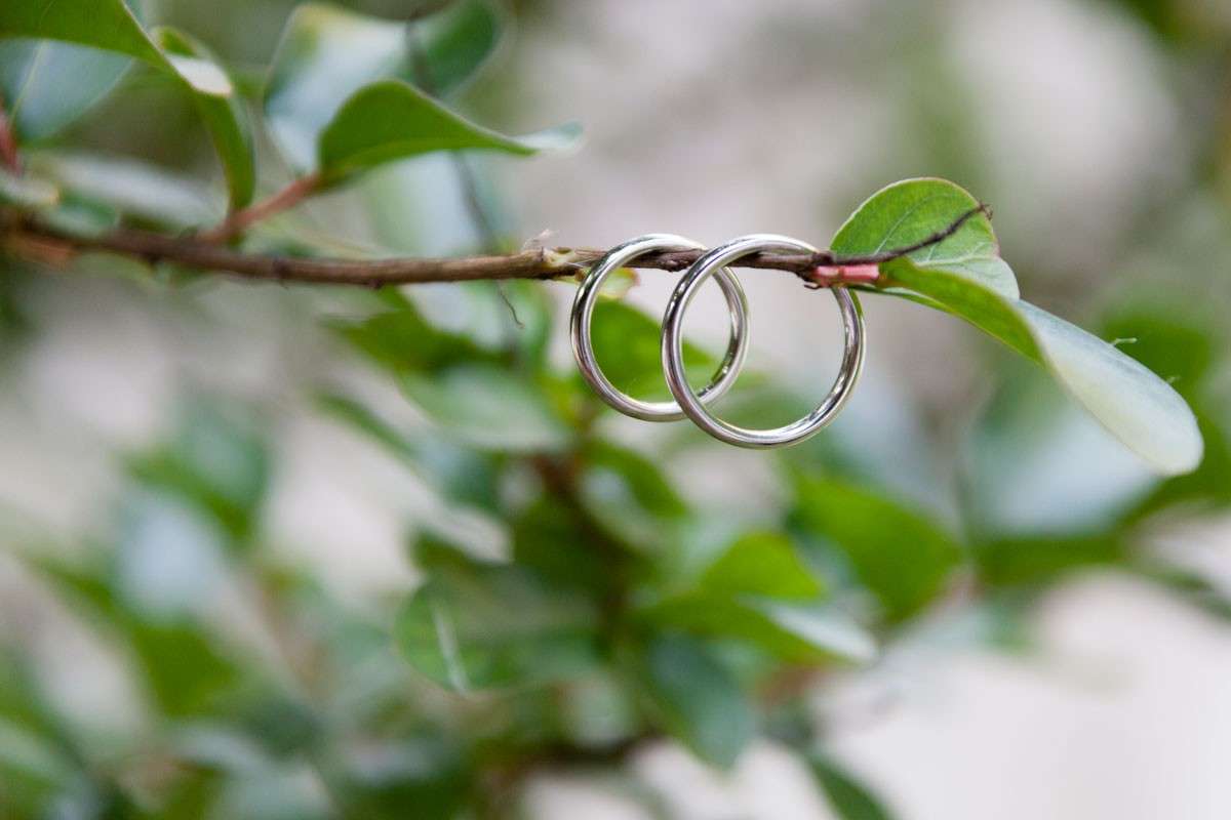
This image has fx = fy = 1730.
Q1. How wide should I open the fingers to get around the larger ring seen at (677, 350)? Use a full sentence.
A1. Edge to edge, the larger ring seen at (677, 350) spans 2.0 cm.

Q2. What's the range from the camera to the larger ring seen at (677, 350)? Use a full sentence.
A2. Looking through the camera, the larger ring seen at (677, 350) is about 16.7 cm away.

